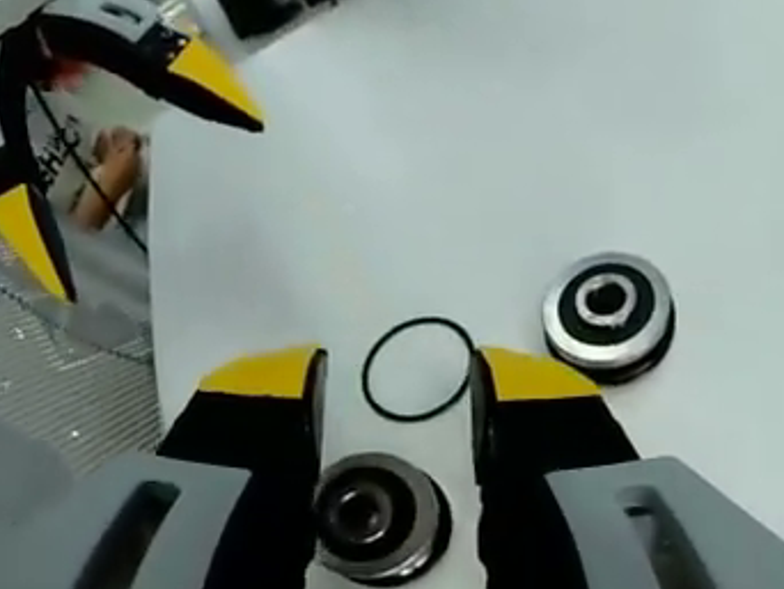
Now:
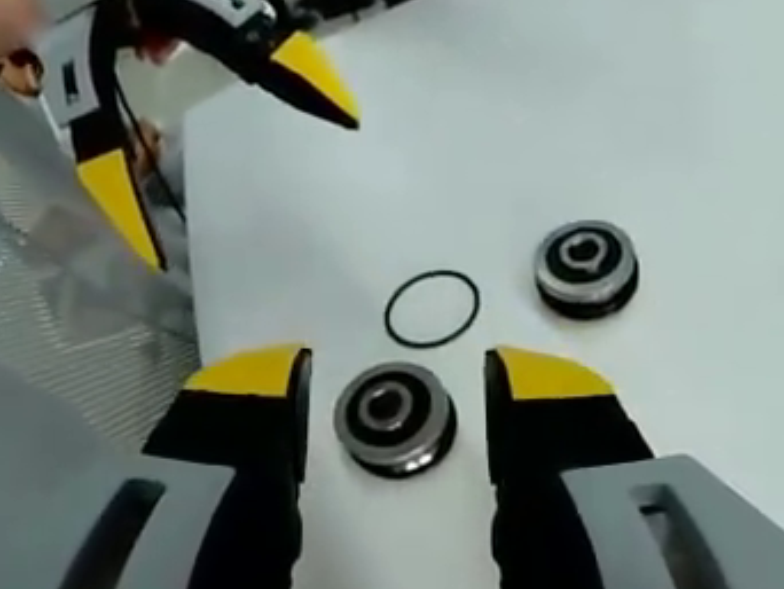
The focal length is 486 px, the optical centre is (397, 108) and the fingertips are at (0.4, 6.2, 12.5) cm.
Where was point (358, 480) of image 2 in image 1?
[346, 583]
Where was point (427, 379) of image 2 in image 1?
[410, 476]
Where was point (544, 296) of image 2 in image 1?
[557, 356]
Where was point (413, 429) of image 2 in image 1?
[399, 539]
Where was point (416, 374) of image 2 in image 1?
[397, 471]
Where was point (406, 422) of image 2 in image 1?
[389, 531]
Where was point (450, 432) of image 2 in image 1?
[444, 535]
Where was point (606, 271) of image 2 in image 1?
[636, 326]
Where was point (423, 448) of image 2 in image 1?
[414, 556]
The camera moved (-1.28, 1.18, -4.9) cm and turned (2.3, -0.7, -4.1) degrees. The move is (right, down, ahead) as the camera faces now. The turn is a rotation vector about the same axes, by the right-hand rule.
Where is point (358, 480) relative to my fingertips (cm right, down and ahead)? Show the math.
In image 1: (346, 583)
Lens distortion: too large to triangulate
Estimated depth ≈ 13.7 cm
Right of the camera ≈ -1.4 cm
Down from the camera ≈ 13.4 cm
From the fingertips = (right, down, depth) − fingertips = (-1.4, 13.4, 13.7) − (0.4, 6.2, 12.5) = (-1.8, 7.2, 1.2) cm
Would the fingertips close on that exact spot? no
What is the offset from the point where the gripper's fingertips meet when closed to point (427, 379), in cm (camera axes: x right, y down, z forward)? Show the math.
In image 1: (410, 476)
Lens distortion: too large to triangulate
Estimated depth ≈ 15.2 cm
Right of the camera ≈ 1.0 cm
Down from the camera ≈ 9.5 cm
From the fingertips = (right, down, depth) − fingertips = (1.0, 9.5, 15.2) − (0.4, 6.2, 12.5) = (0.6, 3.3, 2.7) cm
Would the fingertips close on that exact spot? no
